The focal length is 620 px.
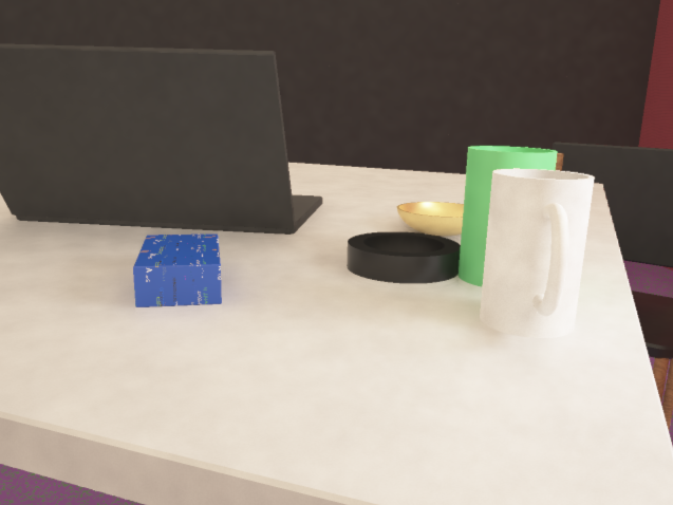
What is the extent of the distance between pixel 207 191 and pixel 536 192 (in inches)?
15.81

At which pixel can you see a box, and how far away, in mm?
[178, 270], 453 mm

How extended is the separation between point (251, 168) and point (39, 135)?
0.225m

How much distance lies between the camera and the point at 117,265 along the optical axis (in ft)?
1.857

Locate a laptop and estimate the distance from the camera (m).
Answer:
[129,134], 0.648 m

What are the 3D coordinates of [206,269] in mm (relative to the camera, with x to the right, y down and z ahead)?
(-95, 13, 457)

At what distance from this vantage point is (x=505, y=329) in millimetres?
419

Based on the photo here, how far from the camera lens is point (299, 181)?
1.193 meters

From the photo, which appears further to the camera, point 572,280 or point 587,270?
point 587,270

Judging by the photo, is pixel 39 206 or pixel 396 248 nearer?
pixel 396 248

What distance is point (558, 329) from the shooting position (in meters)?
0.412

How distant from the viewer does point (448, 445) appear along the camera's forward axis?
0.912ft

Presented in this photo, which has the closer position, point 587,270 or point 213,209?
point 587,270

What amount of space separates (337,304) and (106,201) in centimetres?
37.3

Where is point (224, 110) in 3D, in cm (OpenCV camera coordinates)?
(-10.9, -13.9, 61.3)

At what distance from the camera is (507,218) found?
40.6cm

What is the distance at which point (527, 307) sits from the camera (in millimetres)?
408

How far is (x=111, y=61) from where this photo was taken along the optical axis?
592 millimetres

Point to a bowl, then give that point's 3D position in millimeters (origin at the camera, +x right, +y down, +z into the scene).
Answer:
(433,222), at (110, -34, 700)

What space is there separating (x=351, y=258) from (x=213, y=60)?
0.221m
